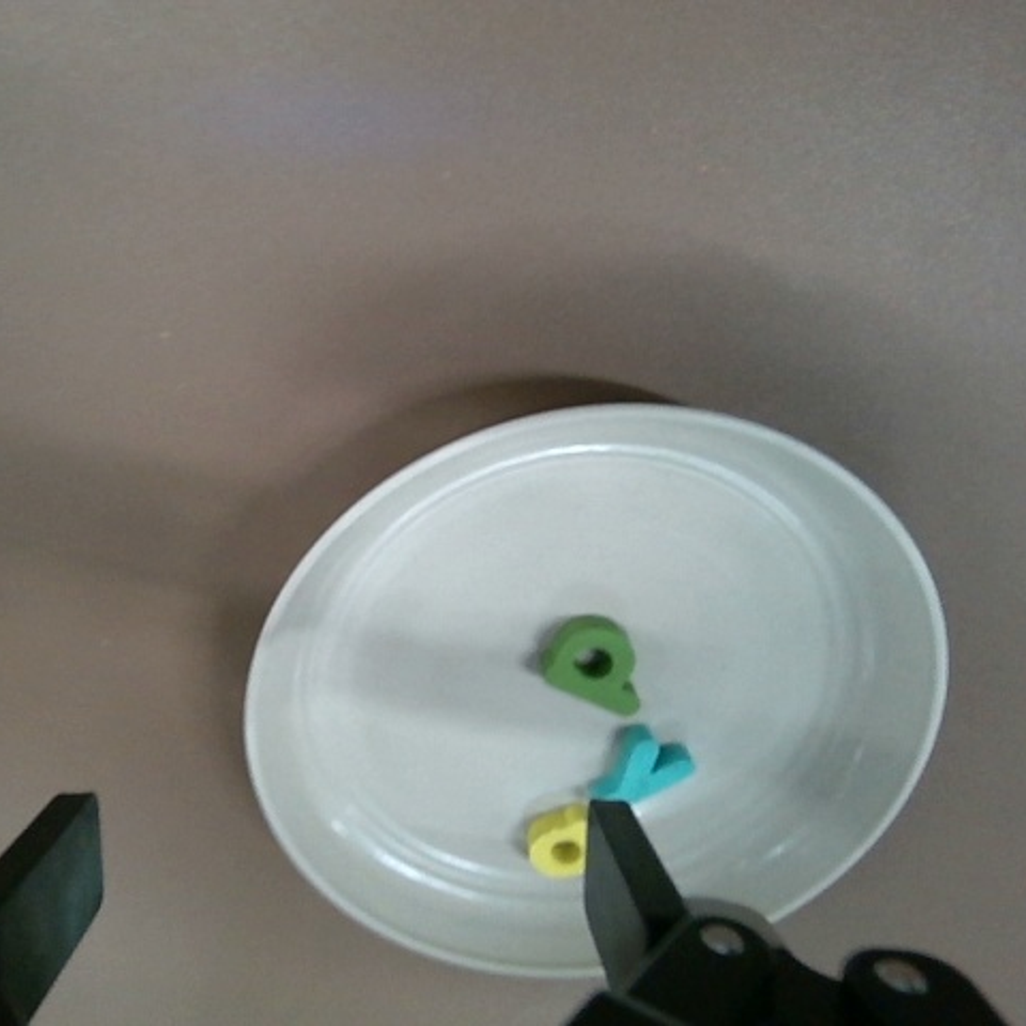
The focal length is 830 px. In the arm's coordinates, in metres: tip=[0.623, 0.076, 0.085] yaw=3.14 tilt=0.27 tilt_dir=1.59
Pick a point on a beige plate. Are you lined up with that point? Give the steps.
Beige plate: at (422, 642)
Spot straight below the gripper: (361, 619)
Gap right in the picture ~ 0.017 m
Gap up in the picture ~ -0.010 m
Picture right, in the arm's axes = (cos(yaw), sin(yaw)) = (cos(3.14), sin(3.14)) = (-1.000, 0.002)
Picture up, in the arm's axes = (-sin(yaw), cos(yaw)) = (-0.002, -1.000)
Move = gap right * picture right + gap up * picture up = 0.017 * (-1.000, 0.002) + (-0.010) * (-0.002, -1.000) = (-0.017, 0.010) m
Goal = tip + move = (0.623, 0.076) + (-0.017, 0.010) = (0.606, 0.086) m
Length of the move = sqrt((-0.017)**2 + 0.010**2) = 0.01972 m
Lined up (within 0.02 m)? 0.01972 < 0.02, so yes
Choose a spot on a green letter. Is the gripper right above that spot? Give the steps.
Green letter: at (595, 663)
Spot straight below the gripper: (361, 619)
Gap right in the picture ~ 0.069 m
Gap up in the picture ~ -0.017 m
Picture right, in the arm's axes = (cos(yaw), sin(yaw)) = (cos(3.14), sin(3.14)) = (-1.000, 0.002)
Picture up, in the arm's axes = (-sin(yaw), cos(yaw)) = (-0.002, -1.000)
Move = gap right * picture right + gap up * picture up = 0.069 * (-1.000, 0.002) + (-0.017) * (-0.002, -1.000) = (-0.069, 0.017) m
Goal = tip + move = (0.623, 0.076) + (-0.069, 0.017) = (0.554, 0.093) m
Length of the move = sqrt((-0.069)**2 + 0.017**2) = 0.071 m
Lined up (within 0.02 m)? 0.071 >= 0.02, so no
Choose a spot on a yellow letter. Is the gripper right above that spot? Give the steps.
Yellow letter: at (558, 841)
Spot straight below the gripper: (361, 619)
Gap right in the picture ~ 0.063 m
Gap up in the picture ~ -0.090 m
Picture right, in the arm's axes = (cos(yaw), sin(yaw)) = (cos(3.14), sin(3.14)) = (-1.000, 0.002)
Picture up, in the arm's axes = (-sin(yaw), cos(yaw)) = (-0.002, -1.000)
Move = gap right * picture right + gap up * picture up = 0.063 * (-1.000, 0.002) + (-0.090) * (-0.002, -1.000) = (-0.063, 0.090) m
Goal = tip + move = (0.623, 0.076) + (-0.063, 0.090) = (0.560, 0.166) m
Length of the move = sqrt((-0.063)**2 + 0.090**2) = 0.110 m
Lined up (within 0.02 m)? 0.110 >= 0.02, so no
